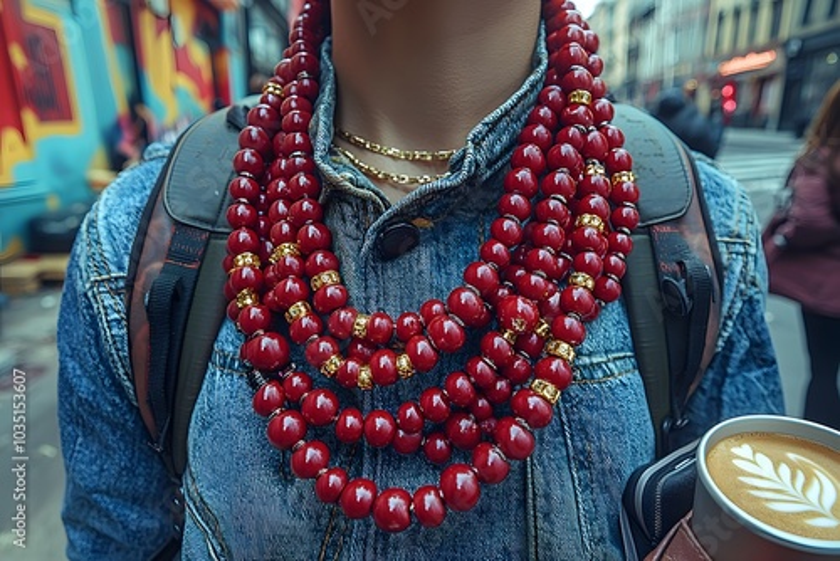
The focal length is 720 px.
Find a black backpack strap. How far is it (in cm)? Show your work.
Location: (669, 272)
Edge pixels: (652, 118), (679, 440)
Span in the image = sqrt((679 - 652)^2 + (440 - 118)^2) = 323 px
Physical span: about 25.6 cm
Depth = focal length * physical span / span in the image = 720 * 25.6 / 323 = 57.1 cm
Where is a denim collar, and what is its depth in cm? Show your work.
Location: (462, 163)
Edge pixels: (318, 167), (521, 128)
Span in the image = sqrt((521 - 318)^2 + (167 - 128)^2) = 207 px
Physical span: about 16.0 cm
Depth = focal length * physical span / span in the image = 720 * 16.0 / 207 = 55.7 cm
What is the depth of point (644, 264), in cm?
57.6
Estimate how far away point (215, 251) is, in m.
0.59
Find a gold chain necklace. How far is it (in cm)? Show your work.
Location: (395, 150)
Edge pixels: (338, 136), (451, 157)
Span in the image = sqrt((451 - 338)^2 + (157 - 136)^2) = 115 px
Physical span: about 9.3 cm
Depth = focal length * physical span / span in the image = 720 * 9.3 / 115 = 58.2 cm
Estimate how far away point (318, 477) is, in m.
0.53
